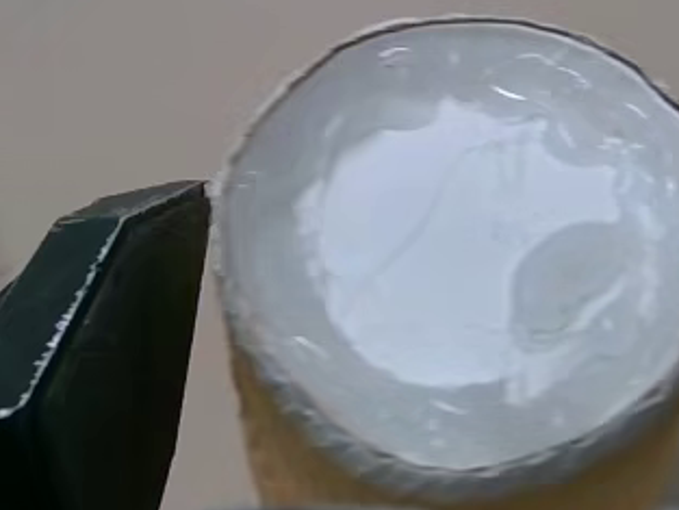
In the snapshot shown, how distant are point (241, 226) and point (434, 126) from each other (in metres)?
0.024

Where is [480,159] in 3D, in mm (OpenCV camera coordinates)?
(15, -10, 92)

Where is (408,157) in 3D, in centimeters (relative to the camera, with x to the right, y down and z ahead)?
(0.8, -1.1, 9.3)

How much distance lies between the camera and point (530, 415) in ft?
0.249

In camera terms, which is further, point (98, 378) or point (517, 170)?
point (517, 170)

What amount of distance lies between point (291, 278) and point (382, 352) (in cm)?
1.2

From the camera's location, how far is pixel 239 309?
87mm

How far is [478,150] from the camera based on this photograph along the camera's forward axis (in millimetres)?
92

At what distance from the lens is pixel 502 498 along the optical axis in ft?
0.249

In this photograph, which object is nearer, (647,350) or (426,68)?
(647,350)

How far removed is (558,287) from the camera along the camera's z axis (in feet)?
0.279

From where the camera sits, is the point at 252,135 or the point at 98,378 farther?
the point at 252,135

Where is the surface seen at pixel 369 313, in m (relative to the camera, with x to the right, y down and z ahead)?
(0.003, 0.006, 0.088)

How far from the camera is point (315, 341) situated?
8.5cm

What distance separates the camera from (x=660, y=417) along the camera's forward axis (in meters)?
0.078

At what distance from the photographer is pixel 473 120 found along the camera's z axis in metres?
0.092

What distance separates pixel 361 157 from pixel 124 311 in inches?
1.27

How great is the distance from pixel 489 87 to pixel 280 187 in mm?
25

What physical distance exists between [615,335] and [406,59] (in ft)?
0.135

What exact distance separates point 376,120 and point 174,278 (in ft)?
0.090

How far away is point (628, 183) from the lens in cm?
8.6
